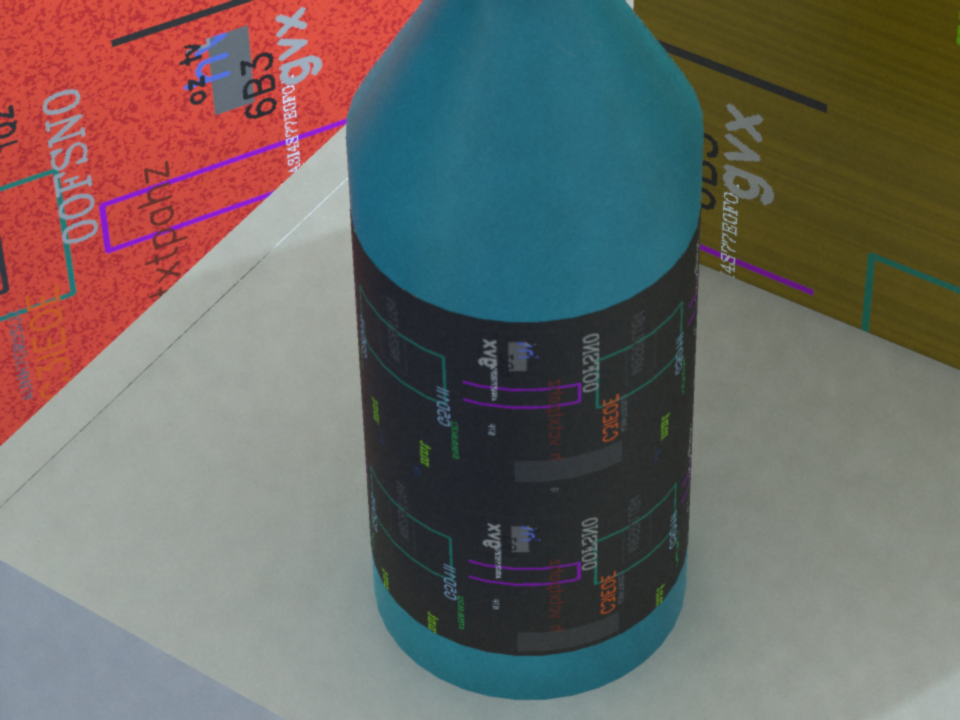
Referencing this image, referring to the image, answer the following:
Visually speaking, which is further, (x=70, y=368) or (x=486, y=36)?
(x=70, y=368)

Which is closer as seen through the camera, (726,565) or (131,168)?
(726,565)

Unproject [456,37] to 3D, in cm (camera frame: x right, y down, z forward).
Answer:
(-0.4, -5.9, 62.2)

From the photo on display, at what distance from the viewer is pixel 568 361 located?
0.650m

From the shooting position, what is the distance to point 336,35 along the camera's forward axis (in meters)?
1.391

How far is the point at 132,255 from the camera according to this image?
1.420m

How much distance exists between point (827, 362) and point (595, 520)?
0.410 feet

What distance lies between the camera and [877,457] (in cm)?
77.1

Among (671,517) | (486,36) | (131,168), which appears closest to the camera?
(486,36)

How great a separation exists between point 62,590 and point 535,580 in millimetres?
116

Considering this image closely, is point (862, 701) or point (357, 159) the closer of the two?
point (357, 159)

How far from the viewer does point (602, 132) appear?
62.5 cm

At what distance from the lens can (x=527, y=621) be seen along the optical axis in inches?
27.75

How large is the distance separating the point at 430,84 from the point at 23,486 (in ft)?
0.620

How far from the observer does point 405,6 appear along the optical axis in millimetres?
1399

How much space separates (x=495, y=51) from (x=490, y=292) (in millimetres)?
48

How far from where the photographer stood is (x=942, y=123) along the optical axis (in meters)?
0.741

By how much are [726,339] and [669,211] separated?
162 mm

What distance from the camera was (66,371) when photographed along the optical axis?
1.447 metres

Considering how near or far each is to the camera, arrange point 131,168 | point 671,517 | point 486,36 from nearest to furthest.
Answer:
point 486,36, point 671,517, point 131,168

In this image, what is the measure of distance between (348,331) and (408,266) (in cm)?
16.1

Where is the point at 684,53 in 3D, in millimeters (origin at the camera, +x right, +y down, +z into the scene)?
(47, -70, 771)

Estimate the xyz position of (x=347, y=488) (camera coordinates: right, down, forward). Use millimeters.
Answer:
(-30, 29, 767)
